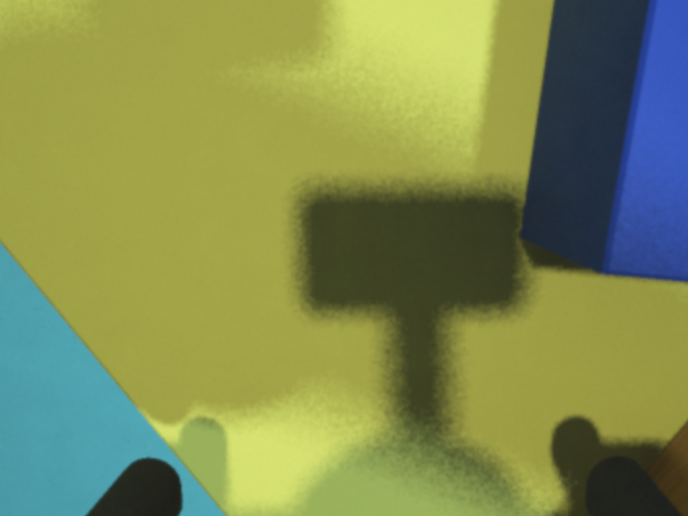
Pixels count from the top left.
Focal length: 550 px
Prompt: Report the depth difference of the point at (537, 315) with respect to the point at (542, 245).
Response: From the viewpoint, the point at (537, 315) is farther than the point at (542, 245) by approximately 2.5 cm.

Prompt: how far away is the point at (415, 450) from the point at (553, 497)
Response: As the crow flies, the point at (553, 497) to the point at (415, 450) is 4.4 cm.

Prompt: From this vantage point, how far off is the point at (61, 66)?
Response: The distance between the camera and the point at (61, 66) comes out to 14.7 cm.

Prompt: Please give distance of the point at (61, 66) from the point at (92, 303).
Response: The Euclidean distance from the point at (61, 66) to the point at (92, 303) measures 6.1 cm.

